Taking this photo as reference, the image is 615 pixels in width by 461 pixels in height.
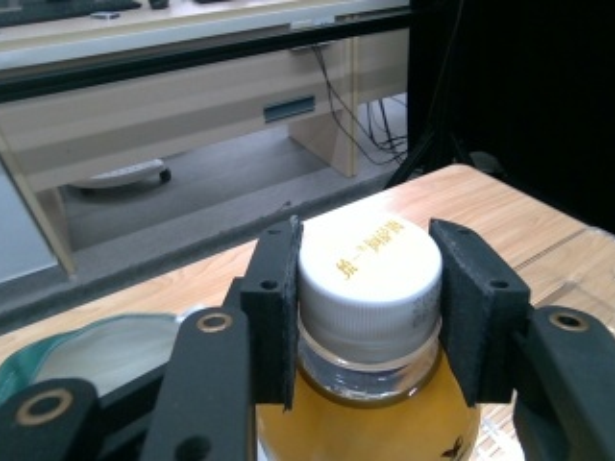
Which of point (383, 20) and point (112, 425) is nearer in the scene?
point (112, 425)

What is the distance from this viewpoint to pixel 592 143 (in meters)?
1.250

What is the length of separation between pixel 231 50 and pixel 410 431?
1090 mm

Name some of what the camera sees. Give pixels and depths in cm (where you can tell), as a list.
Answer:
- cap (369, 262)
- wooden desk (152, 106): 133.6 cm
- orange liquid (366, 429): 7.8 cm

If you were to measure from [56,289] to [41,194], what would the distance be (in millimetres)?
310

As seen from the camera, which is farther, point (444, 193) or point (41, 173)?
point (41, 173)

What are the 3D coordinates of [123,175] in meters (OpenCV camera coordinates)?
(-0.781, -0.234, 1.792)

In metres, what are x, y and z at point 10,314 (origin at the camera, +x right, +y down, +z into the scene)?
(-0.910, 0.257, 1.295)

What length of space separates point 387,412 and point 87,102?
4.596 ft

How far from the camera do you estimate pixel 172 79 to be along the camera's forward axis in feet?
4.329

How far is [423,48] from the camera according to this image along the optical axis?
4.521ft

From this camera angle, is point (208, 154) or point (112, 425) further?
point (208, 154)

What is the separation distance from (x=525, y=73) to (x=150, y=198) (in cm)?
152.3

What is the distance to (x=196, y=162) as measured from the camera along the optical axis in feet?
6.742

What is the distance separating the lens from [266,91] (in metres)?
1.487

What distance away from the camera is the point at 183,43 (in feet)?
4.044

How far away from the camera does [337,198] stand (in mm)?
1728

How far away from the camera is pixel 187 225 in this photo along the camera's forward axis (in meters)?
1.626
